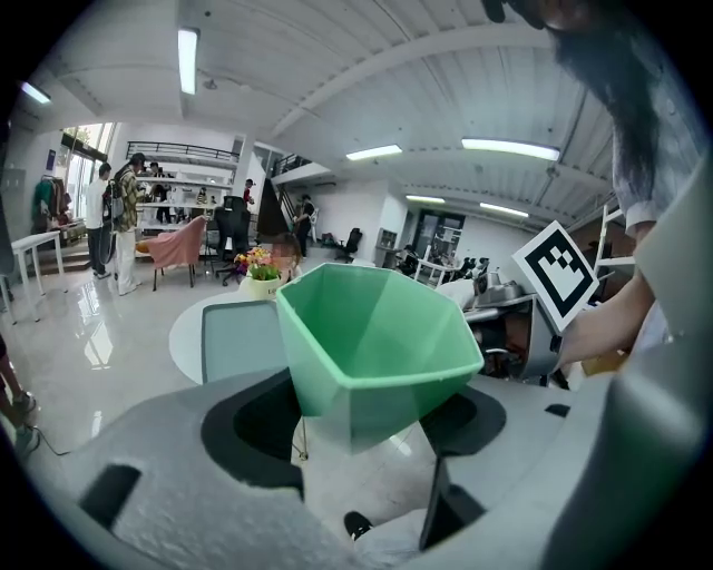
### Compare the depth of the spot at (302, 147) and the tray; which is closer to the camera? Answer in a sentence. If something is missing from the image, reply unknown.
Between the spot at (302, 147) and the tray, the lens is nearest to the tray.

### Farther one, the spot at (438, 172) or the spot at (384, 258)? Answer in a sentence.
As for the spot at (438, 172) and the spot at (384, 258), the farther away is the spot at (384, 258).

### I want the one farther from the camera, the spot at (408, 199) or the spot at (264, 361). Answer in a sentence.
Comparing how far the spot at (408, 199) and the spot at (264, 361) are from the camera, the farther is the spot at (408, 199).

